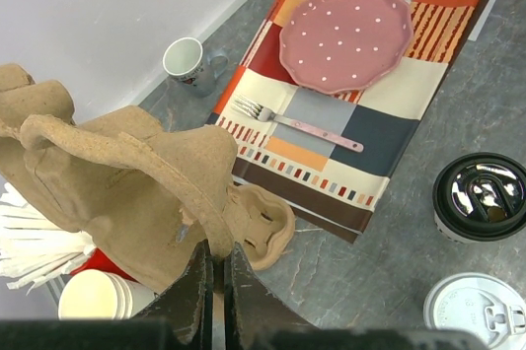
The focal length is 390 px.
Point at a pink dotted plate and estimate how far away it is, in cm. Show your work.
Location: (348, 35)
Edge pixels: (280, 48), (410, 26)
Size in the image = √((410 - 280)² + (48 - 26)²) = 132 px
Actual size ≈ 19.2 cm
Distance = focal length × actual size / size in the image = 390 × 19.2 / 132 = 56.7 cm
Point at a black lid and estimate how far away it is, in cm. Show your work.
Location: (484, 198)
Edge pixels: (484, 153), (484, 240)
Size in the image = 240 - 153 = 87 px
Actual size ≈ 8.6 cm
Distance = focal length × actual size / size in the image = 390 × 8.6 / 87 = 38.6 cm
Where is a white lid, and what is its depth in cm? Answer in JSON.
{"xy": [471, 302], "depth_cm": 37.1}
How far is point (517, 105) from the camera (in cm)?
49.4
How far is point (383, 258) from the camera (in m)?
0.504
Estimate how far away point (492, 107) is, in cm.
50.3
